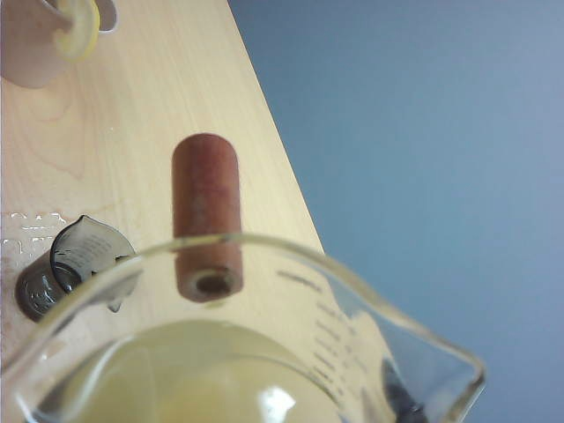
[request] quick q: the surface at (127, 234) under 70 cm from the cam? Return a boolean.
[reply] True
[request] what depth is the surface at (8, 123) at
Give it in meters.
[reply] 0.323 m.
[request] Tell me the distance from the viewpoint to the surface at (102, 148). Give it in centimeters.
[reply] 38.8 cm.
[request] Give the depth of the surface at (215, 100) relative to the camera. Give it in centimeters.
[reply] 59.2 cm.
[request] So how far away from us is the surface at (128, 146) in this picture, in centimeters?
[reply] 41.5 cm.
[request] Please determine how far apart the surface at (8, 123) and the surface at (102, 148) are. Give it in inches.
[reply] 3.2 in.
